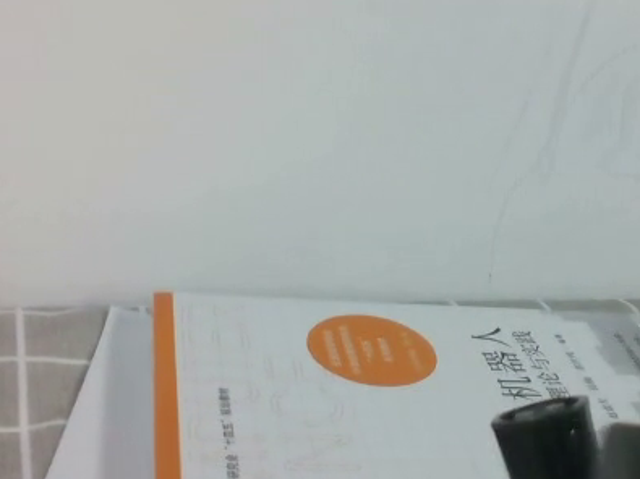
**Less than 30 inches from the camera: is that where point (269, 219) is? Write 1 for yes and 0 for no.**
1

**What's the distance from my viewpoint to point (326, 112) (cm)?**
The range from the camera to point (326, 112) is 42.2 centimetres.

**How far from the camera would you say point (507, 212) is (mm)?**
From the viewpoint of this photo, point (507, 212) is 467 millimetres away.

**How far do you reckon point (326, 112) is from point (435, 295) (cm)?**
Taking depth into account, point (326, 112) and point (435, 295) are 11.3 centimetres apart.

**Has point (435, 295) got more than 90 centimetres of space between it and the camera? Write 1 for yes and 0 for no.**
0

